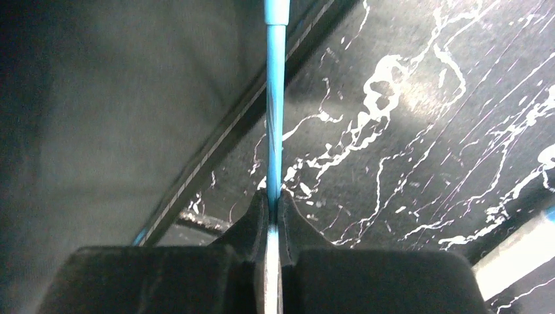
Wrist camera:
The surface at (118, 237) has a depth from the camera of 0.286 metres.
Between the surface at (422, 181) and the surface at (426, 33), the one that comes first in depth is the surface at (426, 33).
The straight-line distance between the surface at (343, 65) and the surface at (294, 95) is 0.039 metres.
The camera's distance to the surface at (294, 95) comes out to 0.199 metres.
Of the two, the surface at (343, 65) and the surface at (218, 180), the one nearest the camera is the surface at (343, 65).
